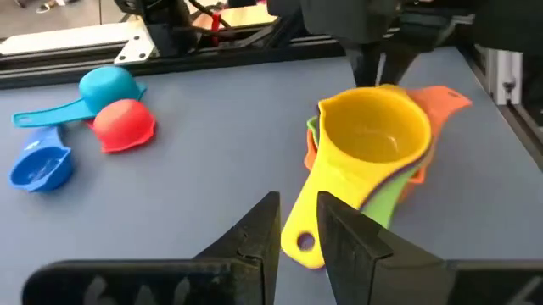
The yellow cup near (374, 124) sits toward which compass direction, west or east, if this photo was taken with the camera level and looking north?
East

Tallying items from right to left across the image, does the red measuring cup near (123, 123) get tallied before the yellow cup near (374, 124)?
No

